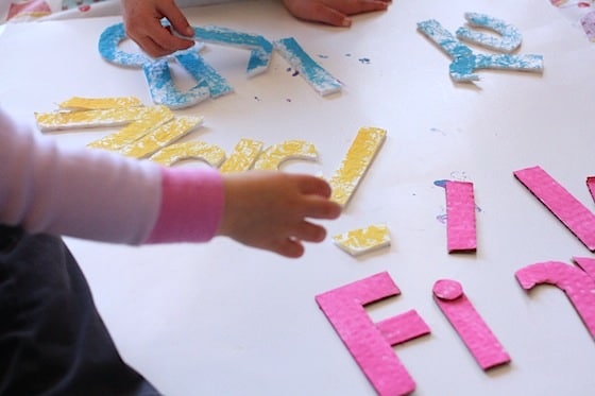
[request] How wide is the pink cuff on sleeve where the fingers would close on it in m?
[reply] around 0.065 meters
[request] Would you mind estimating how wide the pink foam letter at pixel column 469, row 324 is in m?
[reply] around 0.025 meters
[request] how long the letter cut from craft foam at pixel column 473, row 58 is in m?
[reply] around 0.162 meters
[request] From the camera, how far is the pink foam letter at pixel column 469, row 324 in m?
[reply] around 1.004 meters
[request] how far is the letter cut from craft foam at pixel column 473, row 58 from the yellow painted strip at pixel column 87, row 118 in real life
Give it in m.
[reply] around 0.480 meters
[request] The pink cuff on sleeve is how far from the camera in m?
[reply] around 0.847 meters
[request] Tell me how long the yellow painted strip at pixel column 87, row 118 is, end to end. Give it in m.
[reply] around 0.125 meters
